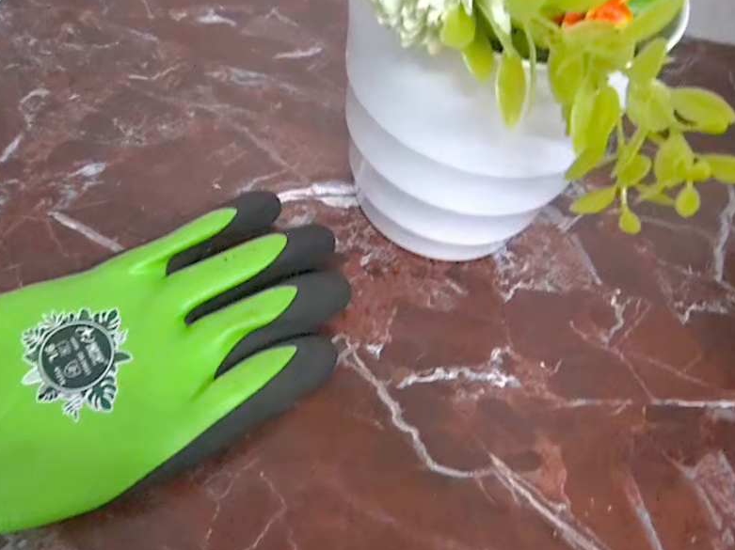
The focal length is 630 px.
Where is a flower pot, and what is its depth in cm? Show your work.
Pixel: (456, 176)
Edges: (346, 104), (561, 193)
Apparent size = √((561 - 346)² + (193 - 104)²) = 233 px
Physical size ≈ 9.7 cm
Distance from the camera = focal length × physical size / apparent size = 630 × 9.7 / 233 = 26.2 cm
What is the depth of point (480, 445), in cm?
26.5
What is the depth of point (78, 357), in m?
0.244
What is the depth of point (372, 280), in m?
0.303
